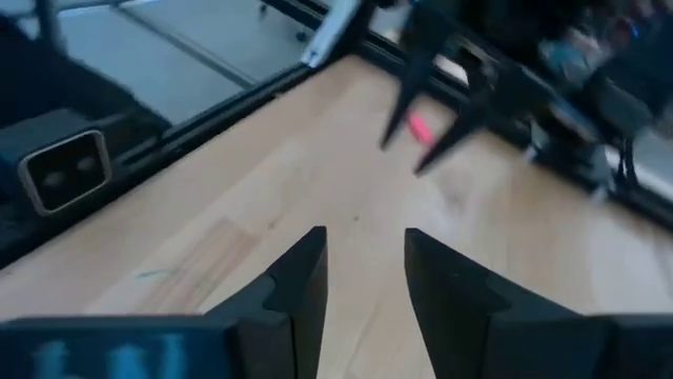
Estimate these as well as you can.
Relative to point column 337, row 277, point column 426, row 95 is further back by 10.5 in.
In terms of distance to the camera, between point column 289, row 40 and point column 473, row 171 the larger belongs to point column 289, row 40.
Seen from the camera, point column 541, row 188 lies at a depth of 17.2 in.
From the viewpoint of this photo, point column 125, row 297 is 7.4 in away.
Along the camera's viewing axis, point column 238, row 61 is 74.3 in out.
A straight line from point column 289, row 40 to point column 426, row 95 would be 80.3 in long.
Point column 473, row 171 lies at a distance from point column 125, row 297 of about 14.6 in.
